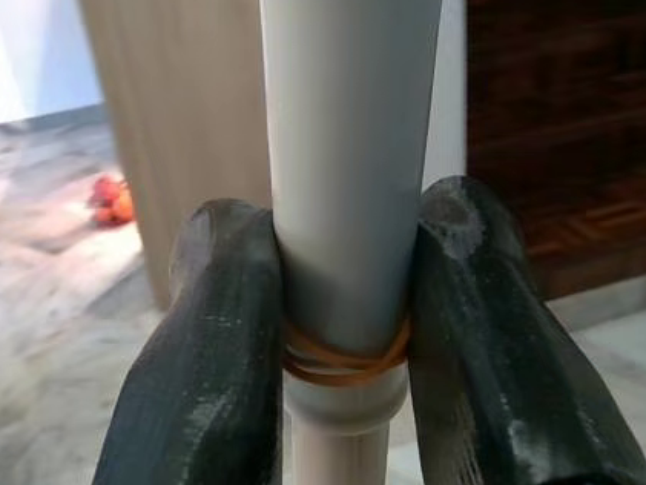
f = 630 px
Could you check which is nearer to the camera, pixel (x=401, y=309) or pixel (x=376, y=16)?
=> pixel (x=376, y=16)
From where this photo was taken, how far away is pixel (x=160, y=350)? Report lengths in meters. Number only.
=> 0.065
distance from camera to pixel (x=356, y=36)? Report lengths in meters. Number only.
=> 0.065
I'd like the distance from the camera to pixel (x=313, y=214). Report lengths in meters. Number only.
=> 0.078
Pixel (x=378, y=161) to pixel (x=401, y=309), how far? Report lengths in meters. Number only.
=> 0.025
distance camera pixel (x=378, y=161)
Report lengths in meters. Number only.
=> 0.074
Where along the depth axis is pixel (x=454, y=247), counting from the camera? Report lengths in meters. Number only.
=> 0.082
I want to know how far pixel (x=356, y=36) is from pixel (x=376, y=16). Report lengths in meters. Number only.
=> 0.003
